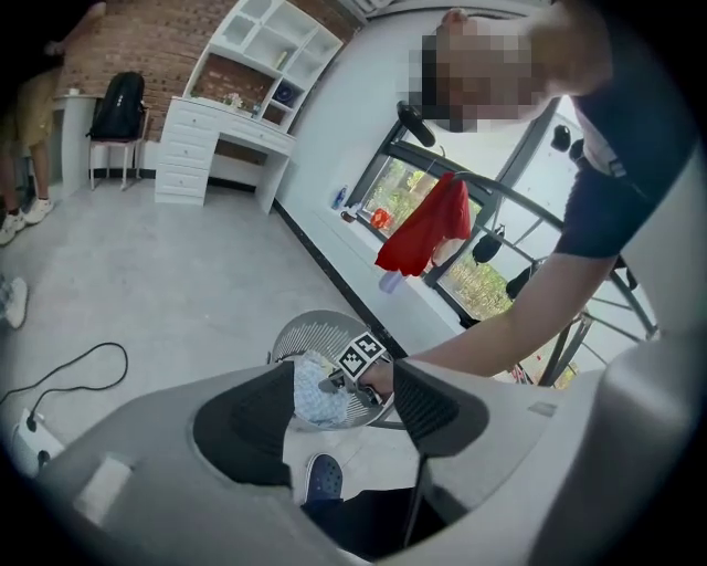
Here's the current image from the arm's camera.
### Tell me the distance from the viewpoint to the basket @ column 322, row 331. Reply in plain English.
The basket @ column 322, row 331 lies at roughly 57.0 cm from the camera.

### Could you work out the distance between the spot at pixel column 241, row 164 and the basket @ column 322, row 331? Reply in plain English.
The 3D distance between the spot at pixel column 241, row 164 and the basket @ column 322, row 331 comes to 197.4 cm.

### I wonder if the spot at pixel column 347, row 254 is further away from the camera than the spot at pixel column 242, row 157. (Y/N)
N.

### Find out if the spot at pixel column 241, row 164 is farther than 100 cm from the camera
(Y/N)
Y.

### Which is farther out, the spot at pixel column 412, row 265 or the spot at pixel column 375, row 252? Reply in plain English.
Out of the spot at pixel column 412, row 265 and the spot at pixel column 375, row 252, the one further from the camera is the spot at pixel column 375, row 252.

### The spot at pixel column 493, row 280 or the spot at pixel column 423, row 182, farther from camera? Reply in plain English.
Between the spot at pixel column 423, row 182 and the spot at pixel column 493, row 280, the one that lies farther from the camera is the spot at pixel column 423, row 182.

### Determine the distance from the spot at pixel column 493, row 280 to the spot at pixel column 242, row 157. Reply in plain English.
The real-world distance between the spot at pixel column 493, row 280 and the spot at pixel column 242, row 157 is approximately 246.1 cm.

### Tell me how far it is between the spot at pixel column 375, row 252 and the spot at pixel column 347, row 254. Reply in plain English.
Straight-line distance, the spot at pixel column 375, row 252 to the spot at pixel column 347, row 254: 21.3 cm.

